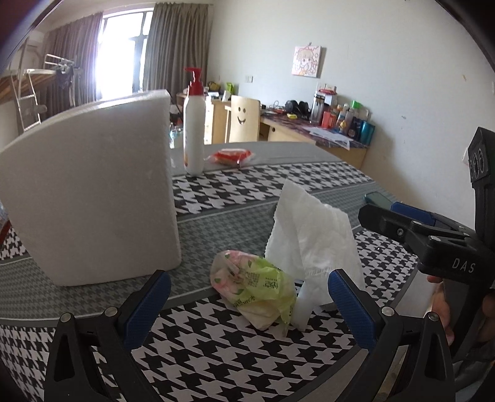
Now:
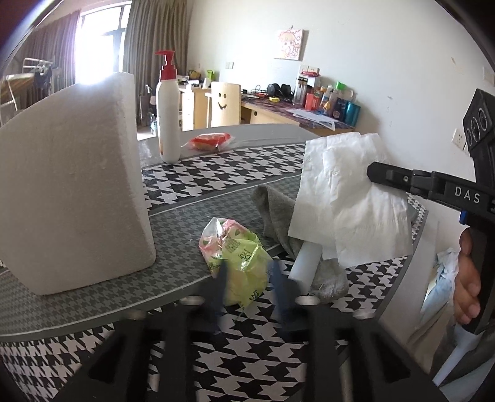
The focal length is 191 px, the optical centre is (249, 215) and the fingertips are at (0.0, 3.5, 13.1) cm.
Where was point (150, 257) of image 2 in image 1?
[177, 260]
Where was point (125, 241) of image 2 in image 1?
[157, 244]
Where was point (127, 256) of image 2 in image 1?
[155, 258]
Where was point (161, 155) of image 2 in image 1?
[186, 166]
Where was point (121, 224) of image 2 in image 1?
[155, 229]
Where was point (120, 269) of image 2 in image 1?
[147, 269]
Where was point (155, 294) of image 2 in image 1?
[179, 293]
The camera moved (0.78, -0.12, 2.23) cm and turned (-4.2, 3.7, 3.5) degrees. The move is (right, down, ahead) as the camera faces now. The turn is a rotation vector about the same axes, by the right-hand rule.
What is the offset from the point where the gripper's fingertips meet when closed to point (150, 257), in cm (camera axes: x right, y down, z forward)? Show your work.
In image 1: (177, 260)
Lens distortion: too large to triangulate
Estimated depth ≈ 15.1 cm
Right of the camera ≈ -8.7 cm
Down from the camera ≈ 3.7 cm
Offset = (right, down, depth) - fingertips = (-8.7, 3.7, 15.1) - (0.0, 3.5, 13.1) = (-8.7, 0.2, 2.0) cm
Would closing now pinch that exact spot? no
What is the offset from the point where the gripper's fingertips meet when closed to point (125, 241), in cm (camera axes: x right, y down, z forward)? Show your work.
In image 1: (157, 244)
Lens distortion: too large to triangulate
Estimated depth ≈ 12.4 cm
Right of the camera ≈ -9.6 cm
Down from the camera ≈ 2.1 cm
Offset = (right, down, depth) - fingertips = (-9.6, 2.1, 12.4) - (0.0, 3.5, 13.1) = (-9.6, -1.4, -0.7) cm
Would closing now pinch that exact spot? no
